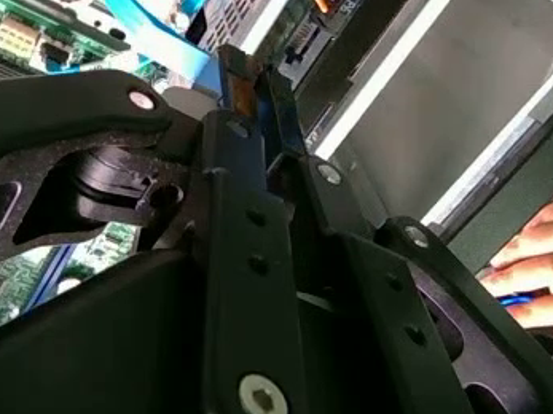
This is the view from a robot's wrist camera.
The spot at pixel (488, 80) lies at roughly 242 mm from the camera.
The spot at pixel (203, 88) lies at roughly 152 mm from the camera.
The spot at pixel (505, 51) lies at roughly 236 mm from the camera.
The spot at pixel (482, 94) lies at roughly 243 mm from the camera.
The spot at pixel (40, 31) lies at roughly 299 mm from the camera.
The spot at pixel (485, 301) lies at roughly 118 mm from the camera.
